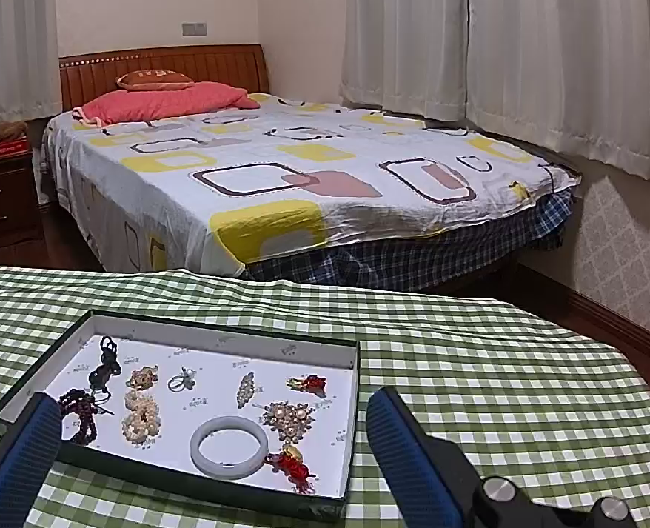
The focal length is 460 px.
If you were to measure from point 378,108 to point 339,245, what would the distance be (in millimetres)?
1577

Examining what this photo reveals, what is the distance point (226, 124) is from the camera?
1768 millimetres

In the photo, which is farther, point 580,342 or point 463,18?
point 463,18

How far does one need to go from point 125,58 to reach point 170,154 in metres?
1.640

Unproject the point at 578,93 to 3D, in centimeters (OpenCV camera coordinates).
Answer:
(94.6, -59.2, 136.5)

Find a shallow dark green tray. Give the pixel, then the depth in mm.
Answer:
(152, 472), 311 mm

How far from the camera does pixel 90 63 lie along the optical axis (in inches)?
85.57

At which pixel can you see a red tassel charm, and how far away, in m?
(293,465), 0.355 m

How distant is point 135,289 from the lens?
2.042 ft

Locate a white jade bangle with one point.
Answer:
(230, 446)

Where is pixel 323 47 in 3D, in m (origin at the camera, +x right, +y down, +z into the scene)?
(0.050, -1.257, 2.453)

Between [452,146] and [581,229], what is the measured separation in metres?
0.615

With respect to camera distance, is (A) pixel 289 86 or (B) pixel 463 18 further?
(A) pixel 289 86

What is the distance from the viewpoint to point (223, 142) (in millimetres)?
1375

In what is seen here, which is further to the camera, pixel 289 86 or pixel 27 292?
pixel 289 86

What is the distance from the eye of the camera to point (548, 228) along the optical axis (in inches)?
55.62

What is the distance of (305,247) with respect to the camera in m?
0.812

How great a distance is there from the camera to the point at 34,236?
2.016 metres

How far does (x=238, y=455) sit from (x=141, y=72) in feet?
7.725

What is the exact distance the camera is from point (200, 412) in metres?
0.415
